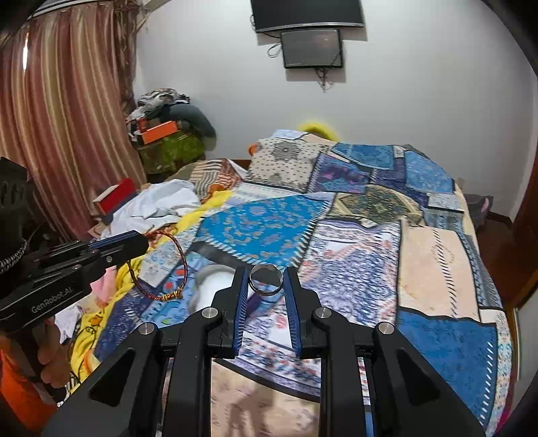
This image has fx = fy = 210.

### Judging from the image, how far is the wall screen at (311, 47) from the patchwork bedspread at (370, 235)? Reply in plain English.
roughly 1313 mm

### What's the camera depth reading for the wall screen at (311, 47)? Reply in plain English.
About 949 mm.

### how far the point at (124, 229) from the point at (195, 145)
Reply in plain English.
Best guess: 1208 mm.

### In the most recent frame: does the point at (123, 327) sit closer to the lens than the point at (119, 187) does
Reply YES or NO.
YES

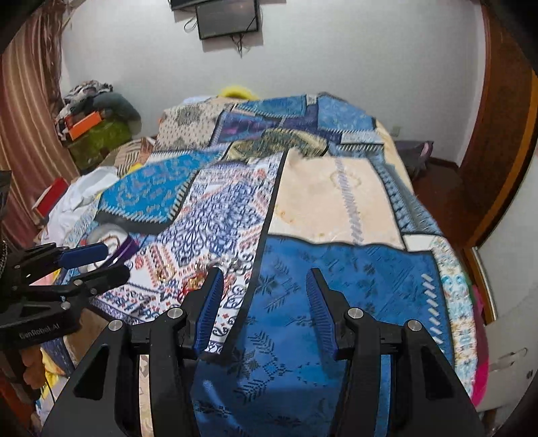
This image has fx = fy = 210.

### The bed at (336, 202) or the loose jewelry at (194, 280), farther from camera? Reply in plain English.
I'd go with the bed.

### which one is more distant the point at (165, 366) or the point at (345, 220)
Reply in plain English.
That would be the point at (345, 220).

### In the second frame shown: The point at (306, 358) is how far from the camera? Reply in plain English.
Somewhere near 115 mm.

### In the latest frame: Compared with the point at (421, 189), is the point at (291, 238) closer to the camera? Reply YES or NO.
YES

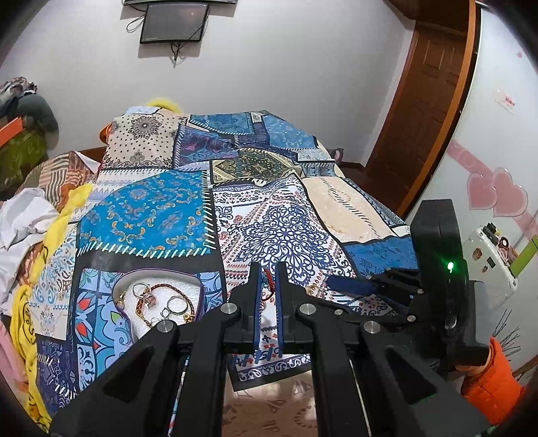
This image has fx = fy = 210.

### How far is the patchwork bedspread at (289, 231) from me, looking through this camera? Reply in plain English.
Roughly 263 mm.

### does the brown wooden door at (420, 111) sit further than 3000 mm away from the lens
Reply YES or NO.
NO

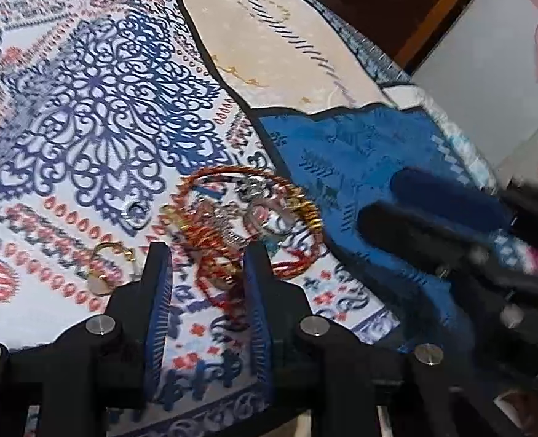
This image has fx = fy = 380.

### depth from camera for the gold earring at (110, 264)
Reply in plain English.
Estimated at 129 mm.

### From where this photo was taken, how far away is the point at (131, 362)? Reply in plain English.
The camera is 74 mm from the point at (131, 362).

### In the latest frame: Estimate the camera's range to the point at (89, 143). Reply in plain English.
It's 142 mm away.

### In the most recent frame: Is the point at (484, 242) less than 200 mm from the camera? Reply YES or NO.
YES

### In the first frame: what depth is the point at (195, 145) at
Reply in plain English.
I'd estimate 1690 mm.

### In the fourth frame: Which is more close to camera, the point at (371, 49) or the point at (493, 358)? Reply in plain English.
The point at (493, 358), by the look of it.

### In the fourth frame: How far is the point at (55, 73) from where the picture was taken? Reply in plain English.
Its depth is about 158 mm.

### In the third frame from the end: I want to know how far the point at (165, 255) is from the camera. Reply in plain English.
I'd say 208 mm.

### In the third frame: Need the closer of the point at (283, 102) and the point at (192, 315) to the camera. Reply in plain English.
The point at (192, 315) is nearer the lens.

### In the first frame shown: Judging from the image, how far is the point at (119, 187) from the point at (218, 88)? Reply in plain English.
Somewhere around 1099 mm.

